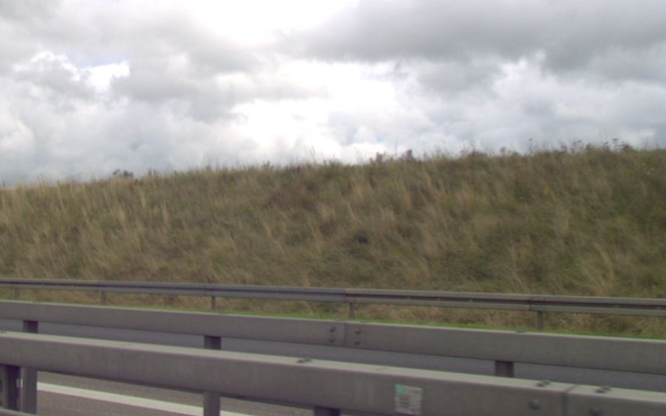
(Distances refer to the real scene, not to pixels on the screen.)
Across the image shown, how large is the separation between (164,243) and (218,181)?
5088 mm

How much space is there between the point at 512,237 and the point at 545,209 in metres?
1.84

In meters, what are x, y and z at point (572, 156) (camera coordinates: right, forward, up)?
(8.10, 30.63, 1.71)

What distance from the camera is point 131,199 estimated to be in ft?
129

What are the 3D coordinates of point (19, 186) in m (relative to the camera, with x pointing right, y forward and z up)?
(-18.47, 45.49, 1.26)

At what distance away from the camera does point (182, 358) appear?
36.9ft

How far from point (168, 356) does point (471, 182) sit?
2133 centimetres

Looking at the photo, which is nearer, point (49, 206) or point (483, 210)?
point (483, 210)

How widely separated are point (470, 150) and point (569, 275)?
924 cm

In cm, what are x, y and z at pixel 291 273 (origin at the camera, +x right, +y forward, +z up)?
(-151, 2896, -228)

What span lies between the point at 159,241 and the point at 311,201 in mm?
6725

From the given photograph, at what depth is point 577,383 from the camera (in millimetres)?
2727

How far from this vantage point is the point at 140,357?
11.4 meters

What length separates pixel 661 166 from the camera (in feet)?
95.2

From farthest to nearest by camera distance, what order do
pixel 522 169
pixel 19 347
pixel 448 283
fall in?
pixel 522 169, pixel 448 283, pixel 19 347

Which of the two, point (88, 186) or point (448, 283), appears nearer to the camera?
point (448, 283)

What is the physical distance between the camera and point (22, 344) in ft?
42.2

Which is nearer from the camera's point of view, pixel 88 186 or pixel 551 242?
pixel 551 242

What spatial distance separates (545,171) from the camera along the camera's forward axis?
1190 inches

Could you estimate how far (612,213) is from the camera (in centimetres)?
2709

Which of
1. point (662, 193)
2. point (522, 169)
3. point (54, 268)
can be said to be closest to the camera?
point (662, 193)

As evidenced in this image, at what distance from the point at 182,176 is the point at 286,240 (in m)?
10.9

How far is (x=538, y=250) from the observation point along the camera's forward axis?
26675mm
